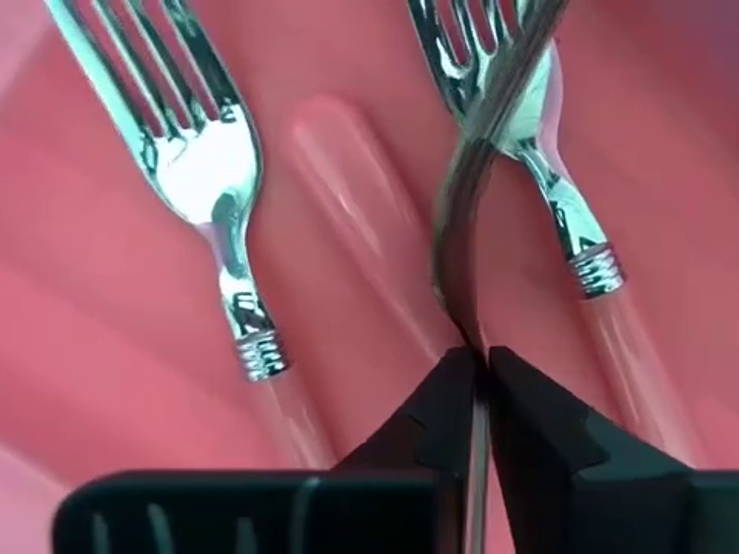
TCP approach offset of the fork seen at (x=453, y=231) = 1.0 centimetres
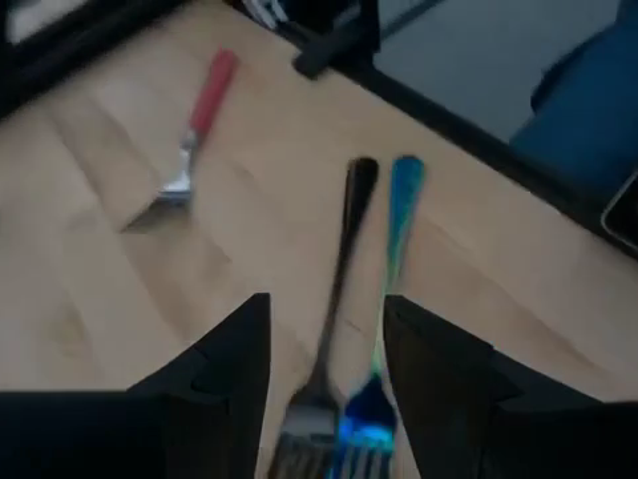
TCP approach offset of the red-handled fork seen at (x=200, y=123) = 22.7 centimetres
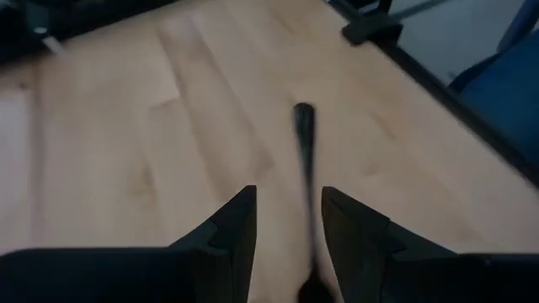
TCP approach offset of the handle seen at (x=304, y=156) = 10.5 centimetres
